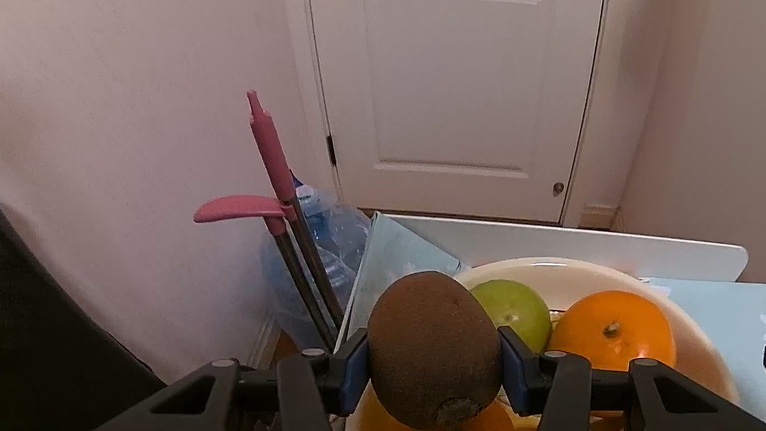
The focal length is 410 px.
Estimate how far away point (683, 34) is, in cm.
77.7
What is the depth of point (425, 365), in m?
0.12
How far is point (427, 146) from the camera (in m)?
1.23
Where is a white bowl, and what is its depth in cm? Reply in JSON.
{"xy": [561, 281], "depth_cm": 23.3}
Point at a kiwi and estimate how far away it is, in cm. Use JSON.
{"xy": [435, 346], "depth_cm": 12.5}
